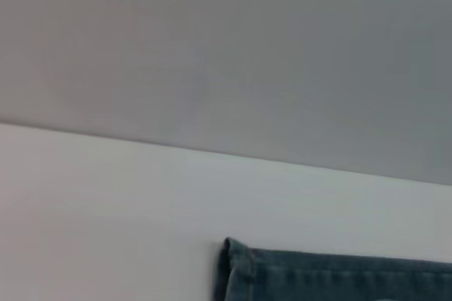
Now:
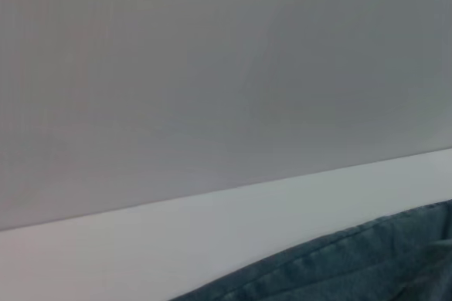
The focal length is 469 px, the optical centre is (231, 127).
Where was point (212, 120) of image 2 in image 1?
[435, 114]
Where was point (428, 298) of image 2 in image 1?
out of view
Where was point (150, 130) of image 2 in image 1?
[377, 108]
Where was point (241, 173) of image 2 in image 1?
[438, 171]
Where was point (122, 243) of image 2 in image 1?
[321, 198]
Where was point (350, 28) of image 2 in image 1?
out of view
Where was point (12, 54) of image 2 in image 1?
[304, 18]
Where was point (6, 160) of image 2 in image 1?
[260, 102]
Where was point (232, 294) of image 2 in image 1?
[413, 273]
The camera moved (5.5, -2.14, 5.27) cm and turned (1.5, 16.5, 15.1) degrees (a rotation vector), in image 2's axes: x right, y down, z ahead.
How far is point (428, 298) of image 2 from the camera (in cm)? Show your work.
In image 1: out of view, so can't triangulate
Depth by eye: about 36.4 cm
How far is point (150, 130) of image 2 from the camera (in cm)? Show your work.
In image 1: (377, 108)
Lens distortion: small
Corrected for the turn = (377, 108) rotated by (-1.5, -16.5, -15.1) degrees = (231, 102)
Parallax in x = 231 - 150 = 81 px
Pixels from centre = 231 - 231 = 0 px
Depth = (focal length * move right - pixels from centre * move ahead) / parallax = (469 * 5.5 - 0 * 5.27) / 81 = (2579.5 - 0) / 81 = 2579.5 / 81 = 31.8 cm
